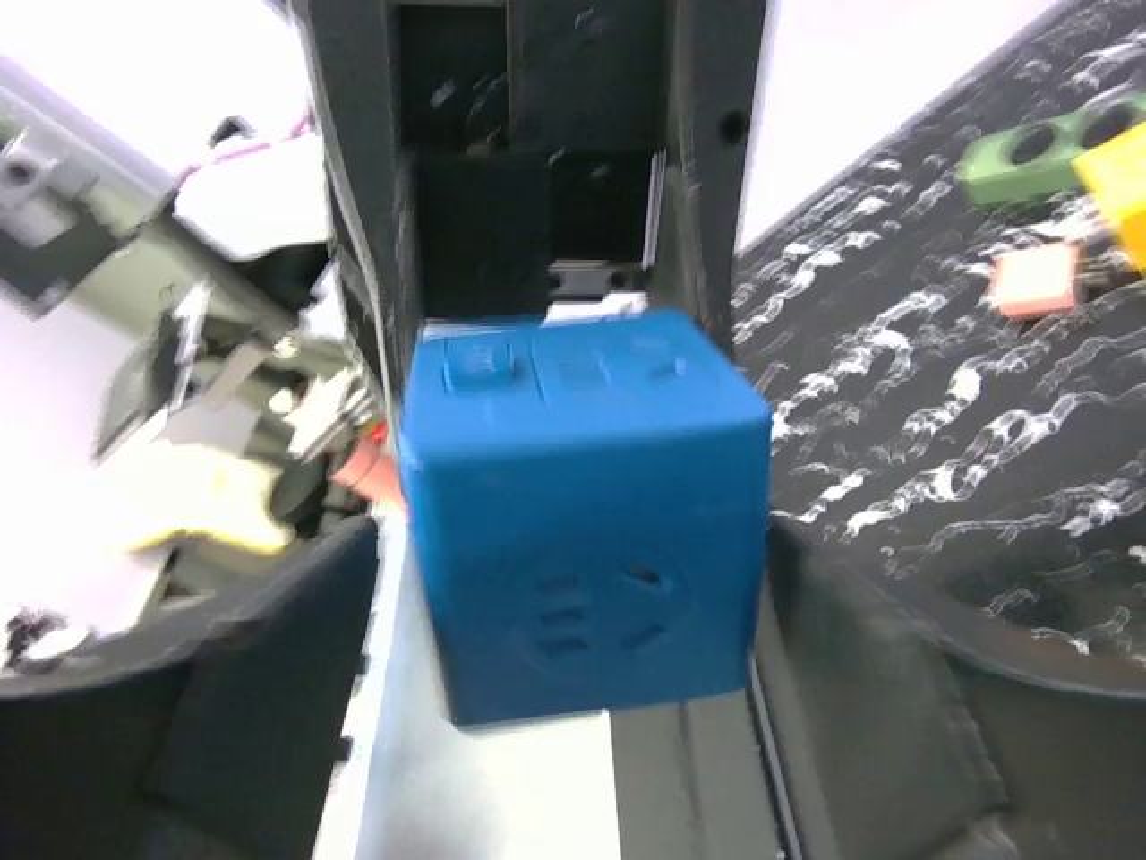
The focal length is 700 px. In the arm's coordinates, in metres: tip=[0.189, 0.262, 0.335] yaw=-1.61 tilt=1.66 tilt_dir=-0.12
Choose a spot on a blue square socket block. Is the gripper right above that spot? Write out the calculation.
Blue square socket block: at (586, 457)
Going straight down, the gripper lands at: (571, 529)
Offset right in the image ≈ 0.030 m
Offset up in the image ≈ -0.022 m (measured in the arm's xy plane; from this camera angle, the point appears above the landing spot)
Image right, in the arm's axes = (cos(yaw), sin(yaw)) = (cos(-1.61), sin(-1.61)) = (-0.039, -0.999)
Image up, in the arm's axes = (-sin(yaw), cos(yaw)) = (0.999, -0.039)
Move = offset right × image right + offset up × image up = 0.030 × (-0.039, -0.999) + (-0.022) × (0.999, -0.039) = (-0.023, -0.029) m
New position = tip + move = (0.189, 0.262) + (-0.023, -0.029) = (0.166, 0.233) m
Length of the move = √((-0.023)² + (-0.029)²) = 0.037 m
Lined up (within 0.02 m)? 0.037 ≥ 0.02, so no
